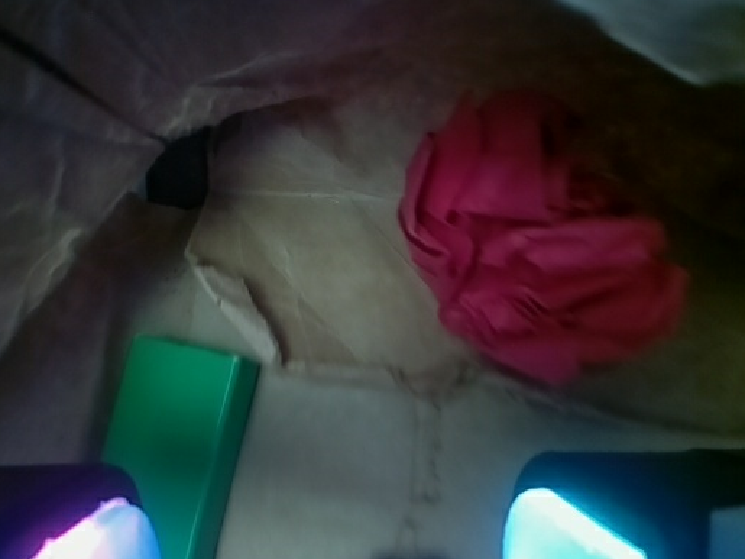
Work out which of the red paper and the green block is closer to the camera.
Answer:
the red paper
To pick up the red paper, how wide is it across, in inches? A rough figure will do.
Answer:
2 inches
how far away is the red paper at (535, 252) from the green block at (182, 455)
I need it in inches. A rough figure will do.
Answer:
3 inches
